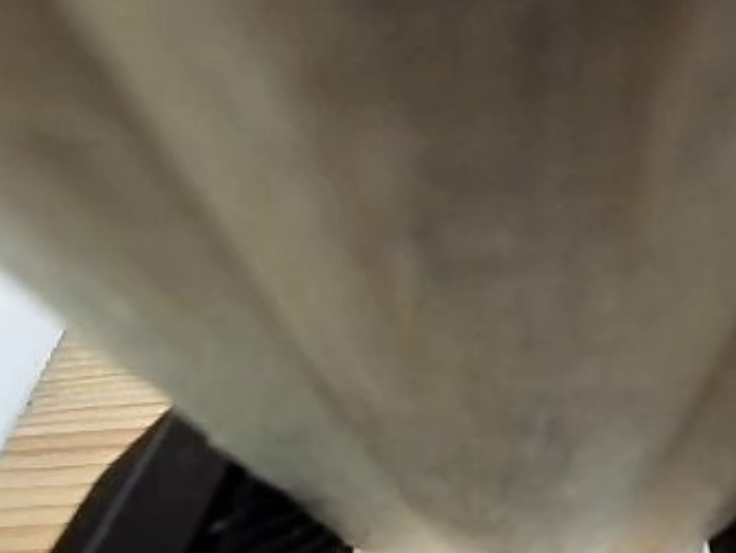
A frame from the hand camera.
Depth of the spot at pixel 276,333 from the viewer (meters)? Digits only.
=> 0.056
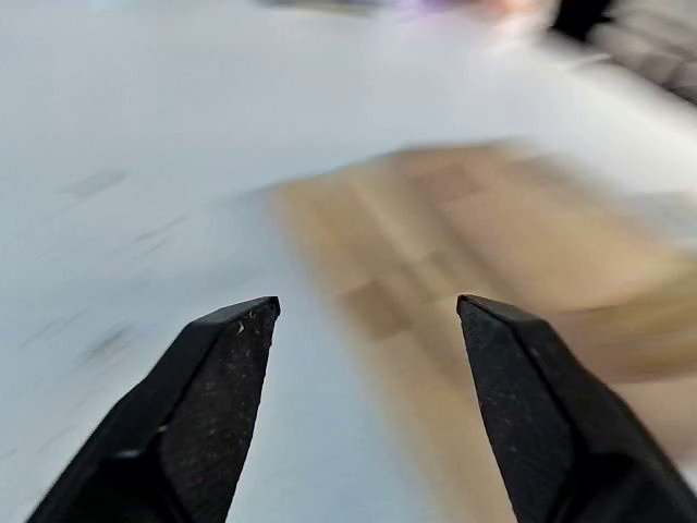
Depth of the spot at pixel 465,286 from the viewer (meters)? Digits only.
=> 0.194
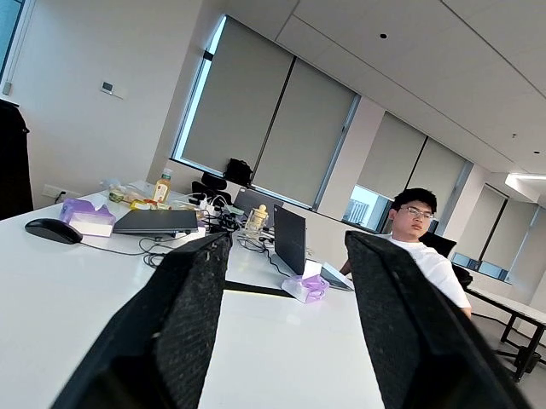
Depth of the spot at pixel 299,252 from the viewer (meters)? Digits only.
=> 0.919
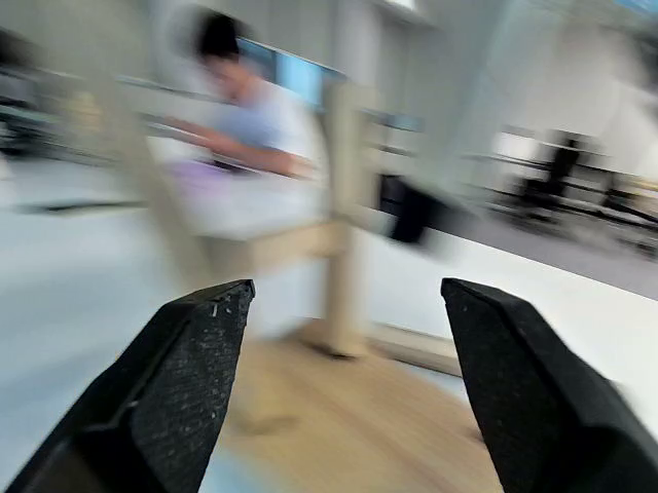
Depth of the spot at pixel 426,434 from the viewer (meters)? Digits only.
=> 0.208
